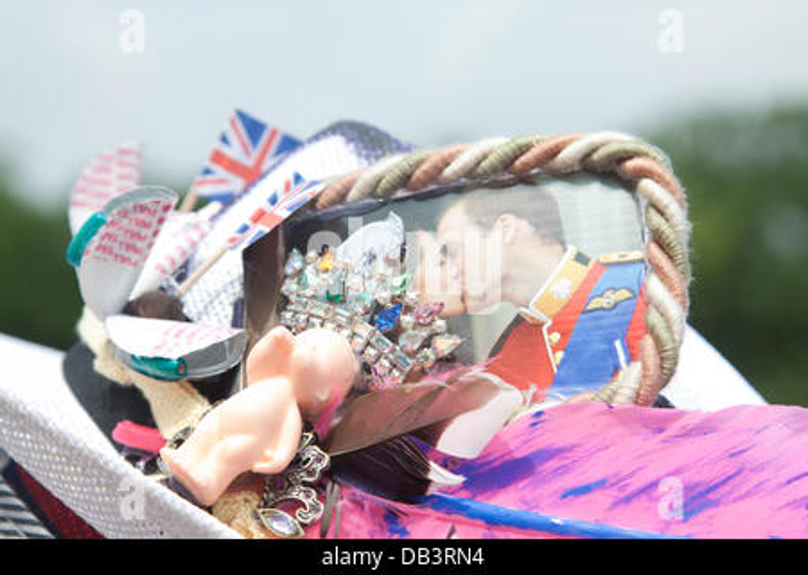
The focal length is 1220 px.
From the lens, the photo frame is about 16.3 inches away.
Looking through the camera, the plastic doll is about 15.4 inches away.
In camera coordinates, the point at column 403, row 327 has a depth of 16.5 inches.
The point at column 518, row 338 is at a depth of 16.3 inches.
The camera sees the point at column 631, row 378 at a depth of 15.8 inches.
